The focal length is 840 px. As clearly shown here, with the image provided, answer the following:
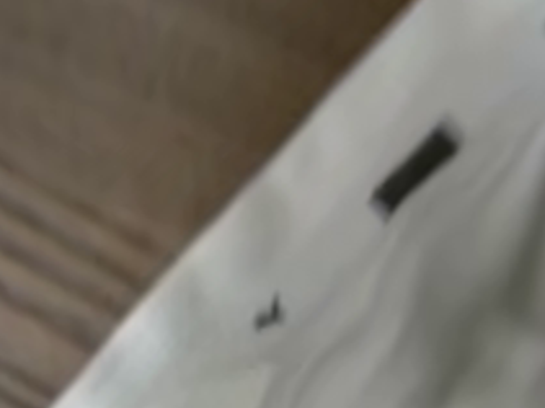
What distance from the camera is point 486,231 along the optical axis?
0.112 meters

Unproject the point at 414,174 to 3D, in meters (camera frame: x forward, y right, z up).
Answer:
(0.114, 0.020, 0.004)

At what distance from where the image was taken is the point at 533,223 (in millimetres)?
111

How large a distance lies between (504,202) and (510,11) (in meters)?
0.025

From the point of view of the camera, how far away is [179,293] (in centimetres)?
12.2

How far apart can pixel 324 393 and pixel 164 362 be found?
0.024 meters

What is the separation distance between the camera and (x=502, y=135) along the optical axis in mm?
111

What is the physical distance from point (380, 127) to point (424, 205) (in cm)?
1.2

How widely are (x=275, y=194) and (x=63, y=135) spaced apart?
0.030m

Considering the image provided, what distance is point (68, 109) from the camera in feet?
0.400

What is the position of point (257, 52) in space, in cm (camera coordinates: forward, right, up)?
(11.7, -0.2, 2.0)

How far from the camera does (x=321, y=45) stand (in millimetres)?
115

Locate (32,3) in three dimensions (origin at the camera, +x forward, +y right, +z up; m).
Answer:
(0.121, -0.031, 0.026)

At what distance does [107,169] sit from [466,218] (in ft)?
0.164

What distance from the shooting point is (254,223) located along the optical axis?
119mm

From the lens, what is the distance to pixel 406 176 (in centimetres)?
11.5

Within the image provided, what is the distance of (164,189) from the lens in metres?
0.121

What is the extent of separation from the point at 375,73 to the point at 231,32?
0.020 meters
